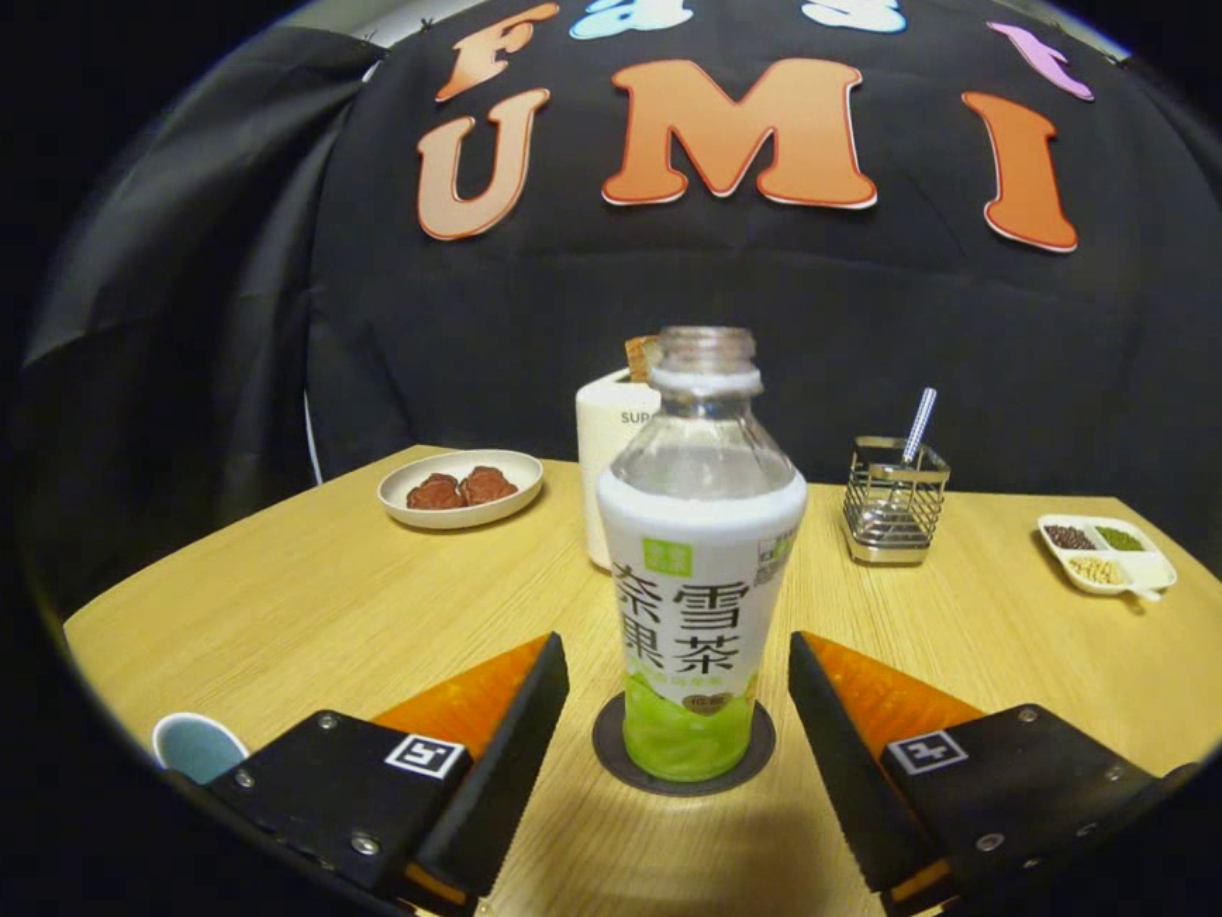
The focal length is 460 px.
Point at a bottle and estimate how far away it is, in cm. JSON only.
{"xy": [701, 485], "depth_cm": 10.5}
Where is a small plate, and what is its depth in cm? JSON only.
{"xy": [520, 468], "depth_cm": 51.3}
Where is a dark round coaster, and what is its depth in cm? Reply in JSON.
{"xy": [607, 728], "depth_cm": 18.4}
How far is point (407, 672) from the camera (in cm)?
20.7
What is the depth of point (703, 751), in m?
0.141
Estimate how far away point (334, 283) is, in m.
0.679
